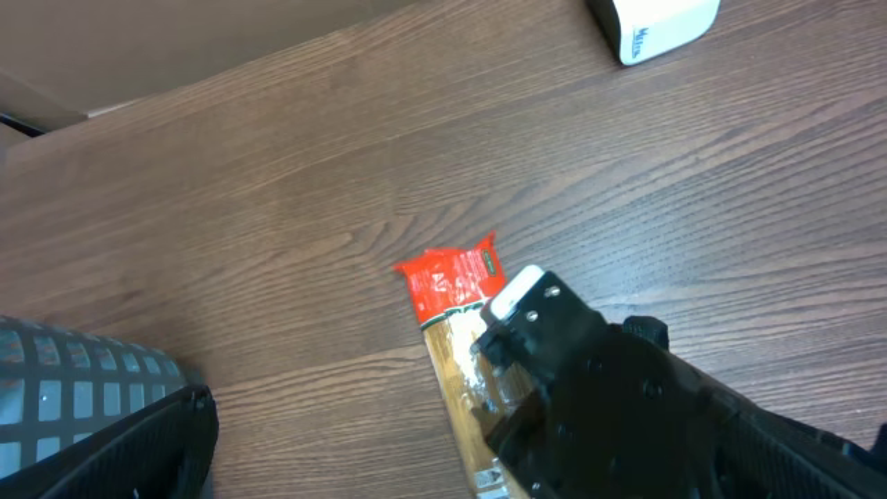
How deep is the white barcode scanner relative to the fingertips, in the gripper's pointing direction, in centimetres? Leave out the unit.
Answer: 36.6
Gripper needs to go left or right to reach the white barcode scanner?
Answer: right
